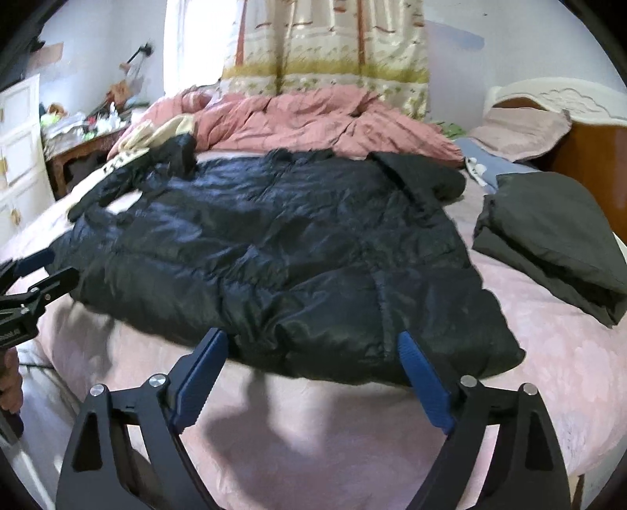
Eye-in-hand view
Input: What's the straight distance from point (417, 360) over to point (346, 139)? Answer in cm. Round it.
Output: approx. 66 centimeters
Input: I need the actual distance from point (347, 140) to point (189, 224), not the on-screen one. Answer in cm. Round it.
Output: approx. 58 centimeters
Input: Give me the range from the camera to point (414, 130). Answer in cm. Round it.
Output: approx. 58 centimeters
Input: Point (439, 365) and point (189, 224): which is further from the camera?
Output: point (189, 224)
